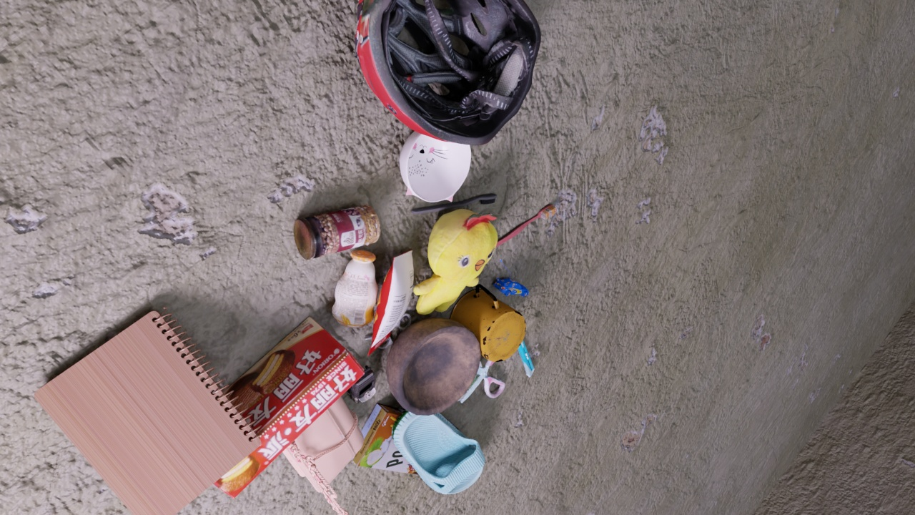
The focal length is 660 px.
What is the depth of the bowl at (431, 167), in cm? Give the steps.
Edge pixels: (398, 164), (471, 164)
Physical size across the line of sight ≈ 10.5 cm
Size in pixels = 471 − 398 = 73 px
Distance = focal length × physical size / size in pixels = 660 × 10.5 / 73 = 94.9 cm
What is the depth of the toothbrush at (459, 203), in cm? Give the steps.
Edge pixels: (411, 210), (496, 197)
Physical size across the line of sight ≈ 13.6 cm
Size in pixels = √((496 − 411)² + (210 − 197)²) = 86 px
Distance = focal length × physical size / size in pixels = 660 × 13.6 / 86 = 104.4 cm
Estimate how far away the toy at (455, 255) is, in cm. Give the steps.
Edge pixels: (472, 210), (441, 312)
Physical size across the line of sight ≈ 16.8 cm
Size in pixels = √((472 − 441)² + (312 − 210)²) = 107 px
Distance = focal length × physical size / size in pixels = 660 × 16.8 / 107 = 103.6 cm
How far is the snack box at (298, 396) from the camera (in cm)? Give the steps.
Edge pixels: (215, 483), (350, 354)
Physical size across the line of sight ≈ 25.7 cm
Size in pixels = √((350 − 215)² + (483 − 354)²) = 187 px
Distance = focal length × physical size / size in pixels = 660 × 25.7 / 187 = 90.7 cm
